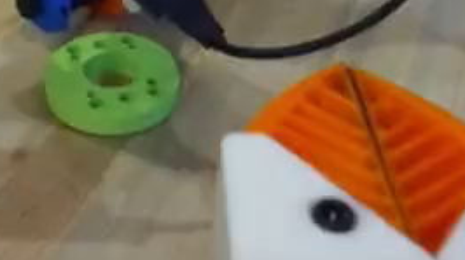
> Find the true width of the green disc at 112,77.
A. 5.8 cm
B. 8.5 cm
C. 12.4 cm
B
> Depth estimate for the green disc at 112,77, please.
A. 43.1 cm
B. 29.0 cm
A
